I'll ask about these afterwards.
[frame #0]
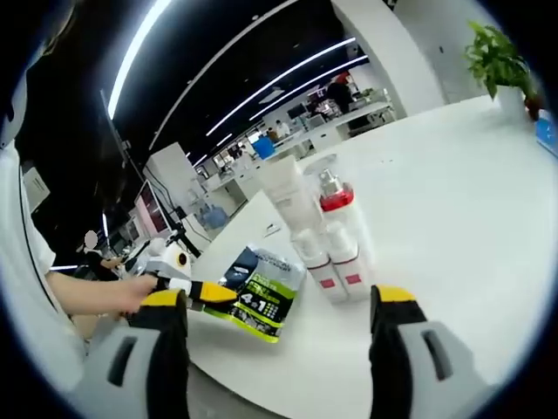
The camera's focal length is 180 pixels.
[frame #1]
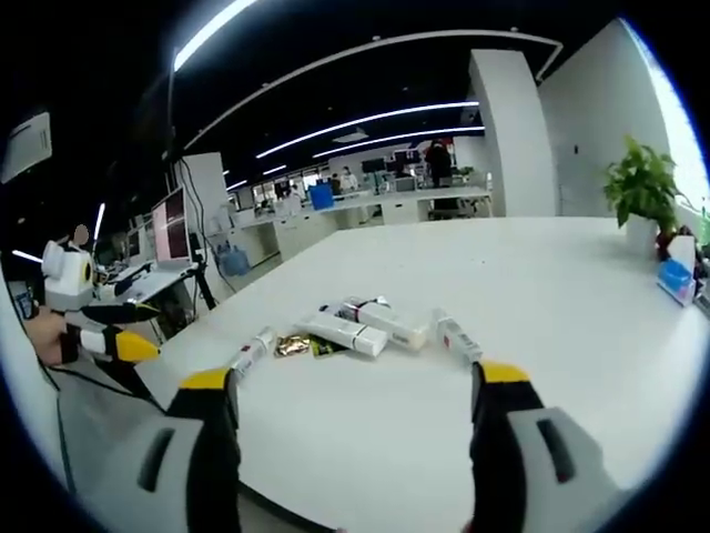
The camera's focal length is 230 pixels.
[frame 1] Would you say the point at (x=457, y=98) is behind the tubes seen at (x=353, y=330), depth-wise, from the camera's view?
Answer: Yes
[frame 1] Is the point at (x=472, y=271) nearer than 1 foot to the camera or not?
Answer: No
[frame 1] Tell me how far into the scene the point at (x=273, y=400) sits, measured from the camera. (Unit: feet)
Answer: Around 0.9 feet
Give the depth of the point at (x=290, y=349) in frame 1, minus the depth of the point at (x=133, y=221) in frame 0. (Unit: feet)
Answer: -2.8 feet
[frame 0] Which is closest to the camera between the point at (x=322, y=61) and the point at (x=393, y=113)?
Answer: The point at (x=393, y=113)
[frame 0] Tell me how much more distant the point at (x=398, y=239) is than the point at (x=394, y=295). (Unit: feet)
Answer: Around 0.5 feet
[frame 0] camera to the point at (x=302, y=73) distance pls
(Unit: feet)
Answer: Around 13.4 feet
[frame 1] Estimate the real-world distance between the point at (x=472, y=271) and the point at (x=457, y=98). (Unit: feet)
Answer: Around 16.3 feet
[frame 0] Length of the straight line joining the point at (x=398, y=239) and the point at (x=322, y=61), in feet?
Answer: Around 18.2 feet
